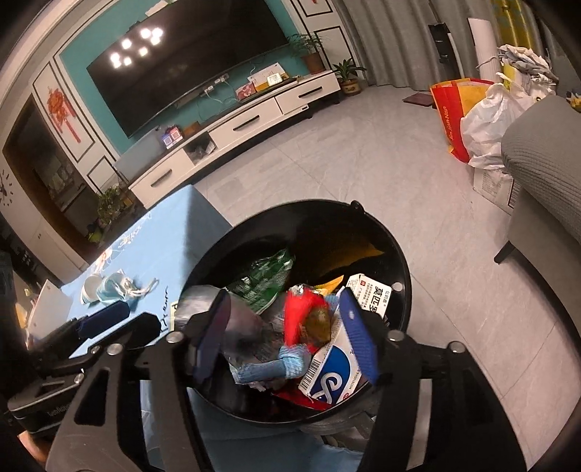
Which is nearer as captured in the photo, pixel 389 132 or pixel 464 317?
pixel 464 317

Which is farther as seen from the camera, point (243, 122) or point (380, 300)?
point (243, 122)

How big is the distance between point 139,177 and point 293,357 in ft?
6.306

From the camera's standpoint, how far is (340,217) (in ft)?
0.722

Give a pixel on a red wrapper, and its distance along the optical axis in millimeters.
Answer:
(297, 316), 182 millimeters

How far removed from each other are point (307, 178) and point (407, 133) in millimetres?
645

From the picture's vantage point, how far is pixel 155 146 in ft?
4.987

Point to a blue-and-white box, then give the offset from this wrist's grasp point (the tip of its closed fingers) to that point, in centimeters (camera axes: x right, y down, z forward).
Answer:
[334, 377], offset (4.2, 9.4, 4.4)

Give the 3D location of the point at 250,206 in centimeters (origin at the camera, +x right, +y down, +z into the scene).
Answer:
(-19.7, -15.3, 115.2)

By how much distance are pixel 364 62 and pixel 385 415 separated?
2654mm

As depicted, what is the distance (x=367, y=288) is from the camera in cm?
20.8

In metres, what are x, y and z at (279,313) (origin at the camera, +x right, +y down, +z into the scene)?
(-0.010, 0.090, 0.252)

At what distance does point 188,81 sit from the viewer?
1428mm

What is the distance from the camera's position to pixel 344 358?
181mm

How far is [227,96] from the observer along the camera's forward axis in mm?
1663

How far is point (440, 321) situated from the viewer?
42.9cm

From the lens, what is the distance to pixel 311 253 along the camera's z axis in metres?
0.276

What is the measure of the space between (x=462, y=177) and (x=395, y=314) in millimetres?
836

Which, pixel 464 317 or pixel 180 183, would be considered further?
pixel 180 183
